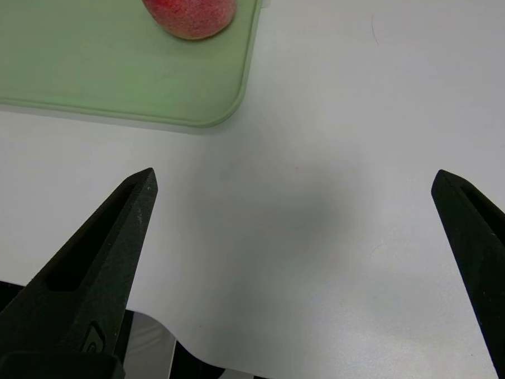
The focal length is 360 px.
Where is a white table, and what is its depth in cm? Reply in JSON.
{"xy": [348, 107], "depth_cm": 26.8}
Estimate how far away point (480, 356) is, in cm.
23.1
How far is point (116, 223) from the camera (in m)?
0.091
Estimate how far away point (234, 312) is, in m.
0.258
